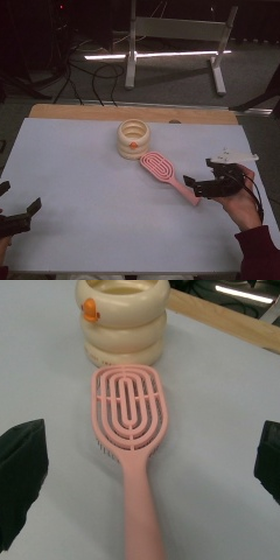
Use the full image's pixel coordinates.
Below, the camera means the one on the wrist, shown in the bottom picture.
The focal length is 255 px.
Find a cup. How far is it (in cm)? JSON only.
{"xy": [123, 317], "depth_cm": 25.2}
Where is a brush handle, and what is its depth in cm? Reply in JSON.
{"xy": [139, 502], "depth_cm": 19.8}
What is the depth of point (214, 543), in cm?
20.4
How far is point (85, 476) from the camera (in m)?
0.240
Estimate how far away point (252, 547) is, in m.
0.201
